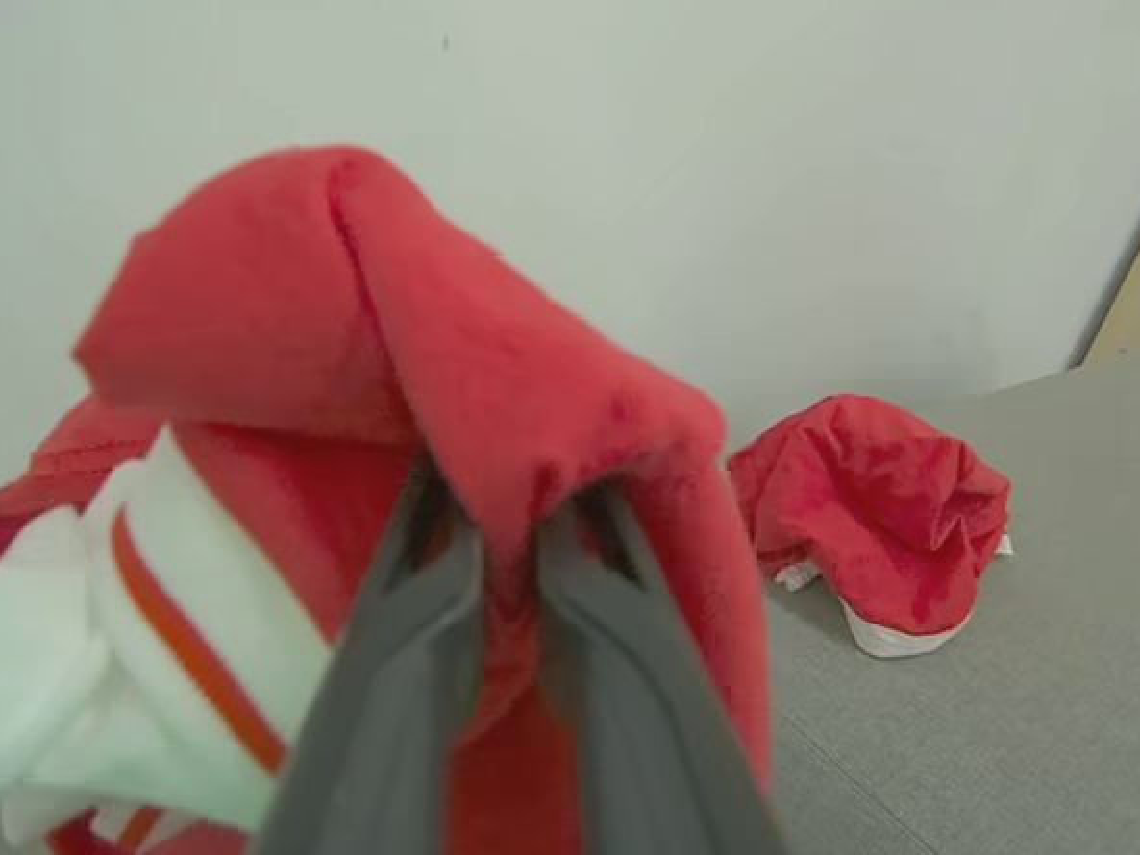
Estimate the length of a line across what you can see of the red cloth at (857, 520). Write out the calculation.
True size ≈ 11.2 cm
Edges: (828, 581), (909, 413)
Size in the image = √((909 − 828)² + (581 − 413)²) = 187 px
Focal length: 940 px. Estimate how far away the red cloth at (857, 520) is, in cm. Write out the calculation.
Depth = focal length × true size ÷ size in the image = 940 × 11.2 ÷ 187 = 56.3 cm
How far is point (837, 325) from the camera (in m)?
1.122
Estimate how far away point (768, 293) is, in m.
1.010
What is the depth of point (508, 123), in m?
0.714
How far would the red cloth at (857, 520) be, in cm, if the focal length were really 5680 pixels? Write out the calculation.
Depth = focal length × true size ÷ size in the image = 5680 × 11.2 ÷ 187 = 340.2 cm
